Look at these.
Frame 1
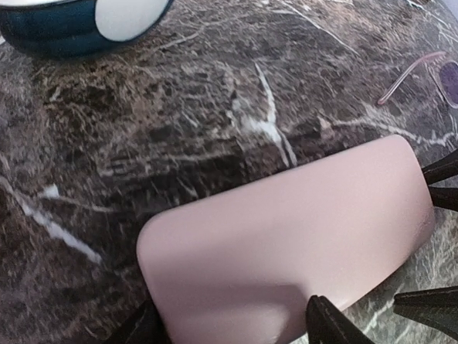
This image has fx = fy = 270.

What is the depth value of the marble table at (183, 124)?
~13.7cm
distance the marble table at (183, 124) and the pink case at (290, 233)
~7.8cm
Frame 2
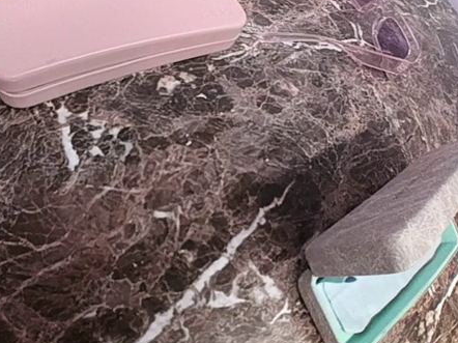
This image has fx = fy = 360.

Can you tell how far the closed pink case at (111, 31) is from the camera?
~17.6cm
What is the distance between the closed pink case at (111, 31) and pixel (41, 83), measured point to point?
~4.7cm
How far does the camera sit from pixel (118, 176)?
~18.0cm
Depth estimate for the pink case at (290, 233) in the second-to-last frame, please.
~10.1cm
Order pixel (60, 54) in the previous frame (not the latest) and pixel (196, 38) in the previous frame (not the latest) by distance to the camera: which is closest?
Pixel (60, 54) in the previous frame (not the latest)
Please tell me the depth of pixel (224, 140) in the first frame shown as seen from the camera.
~14.1cm
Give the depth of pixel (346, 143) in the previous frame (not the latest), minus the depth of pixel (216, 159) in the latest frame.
-4.5cm
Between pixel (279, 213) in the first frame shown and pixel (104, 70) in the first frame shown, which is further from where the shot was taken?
Pixel (104, 70) in the first frame shown
